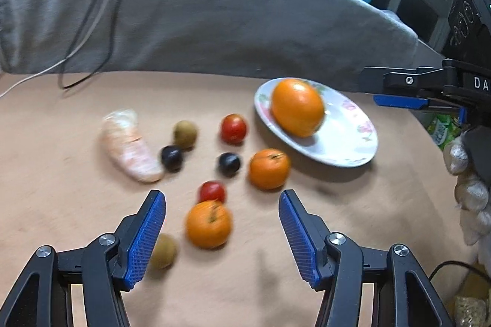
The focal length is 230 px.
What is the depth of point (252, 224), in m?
0.189
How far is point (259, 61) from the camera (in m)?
0.361
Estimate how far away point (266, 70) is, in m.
0.376
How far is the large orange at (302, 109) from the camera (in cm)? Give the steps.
Physical size ~ 7.0 cm
Edges: (269, 99), (325, 116)
Size in the image = sqrt((325 - 269)**2 + (116 - 99)**2) = 59 px
Distance from the camera = focal length * physical size / size in the image = 230 * 7.0 / 59 = 27.3 cm
